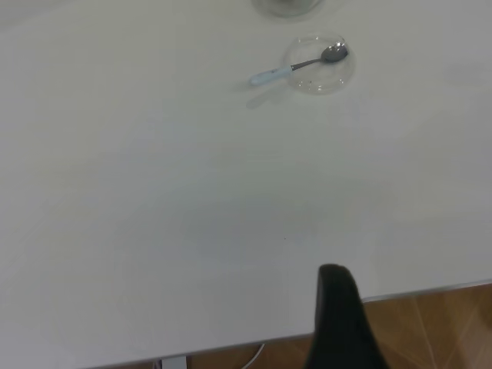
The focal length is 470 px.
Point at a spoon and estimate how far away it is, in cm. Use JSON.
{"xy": [335, 53], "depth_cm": 58.5}
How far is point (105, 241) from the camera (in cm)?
49.0
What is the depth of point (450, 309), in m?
1.25
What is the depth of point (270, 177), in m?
0.52
